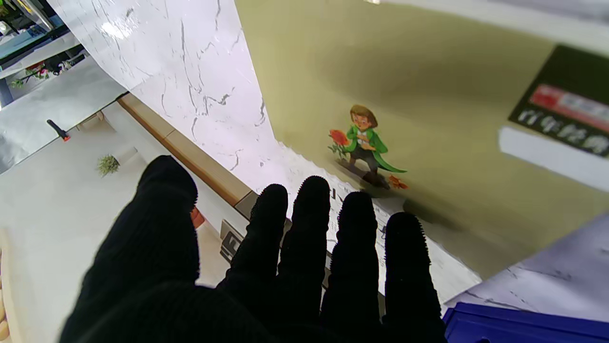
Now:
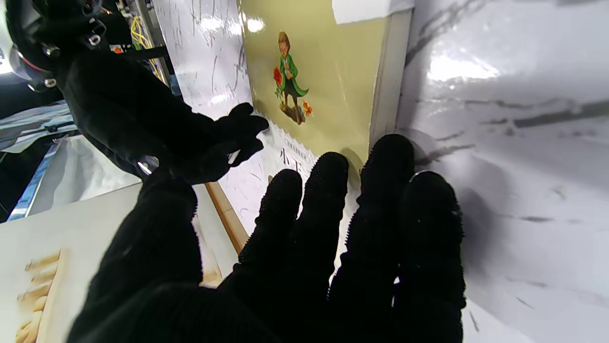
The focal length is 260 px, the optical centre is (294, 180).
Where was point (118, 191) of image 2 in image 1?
[35, 154]
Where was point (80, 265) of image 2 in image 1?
[24, 237]
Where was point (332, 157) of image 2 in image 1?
moved
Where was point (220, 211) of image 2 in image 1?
[159, 137]
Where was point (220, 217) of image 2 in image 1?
[160, 144]
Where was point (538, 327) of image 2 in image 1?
out of view
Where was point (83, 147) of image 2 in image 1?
out of view
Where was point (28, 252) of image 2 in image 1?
out of view
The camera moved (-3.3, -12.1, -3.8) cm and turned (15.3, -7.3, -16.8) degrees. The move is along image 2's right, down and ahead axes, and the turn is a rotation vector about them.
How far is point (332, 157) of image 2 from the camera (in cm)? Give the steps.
Match in image 1: it moved, so can't triangulate
Depth ≈ 11.8 cm
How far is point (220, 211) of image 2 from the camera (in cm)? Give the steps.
Match in image 1: (159, 137)
Lens distortion: small
Corrected for the turn = (159, 137) rotated by (-15.3, 7.3, 16.8) degrees = (208, 177)
Disparity in y = 177 - 211 = -34 px
Pixels from centre = 177 - 180 = -3 px
Depth = (focal length * move down - pixels from centre * move ahead) / disparity = (260 * (-12.1) - (-3) * (-3.8)) / (-34) = (-3146 - 11.4) / (-34) = -3157.4 / (-34) = 92.9 cm
